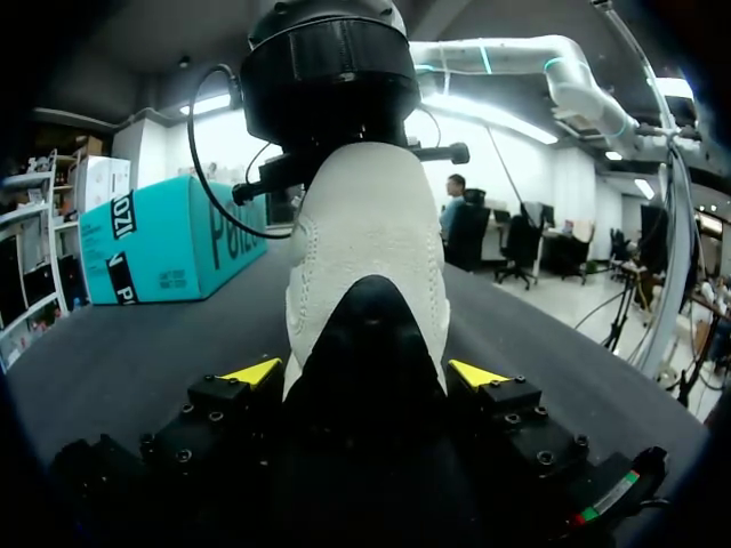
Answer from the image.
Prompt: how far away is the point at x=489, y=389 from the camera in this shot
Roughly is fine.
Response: 7 cm

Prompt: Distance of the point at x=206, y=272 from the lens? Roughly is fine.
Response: 26 cm

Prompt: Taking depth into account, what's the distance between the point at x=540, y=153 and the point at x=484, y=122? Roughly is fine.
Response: 141 cm

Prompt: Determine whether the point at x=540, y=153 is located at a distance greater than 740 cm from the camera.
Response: No

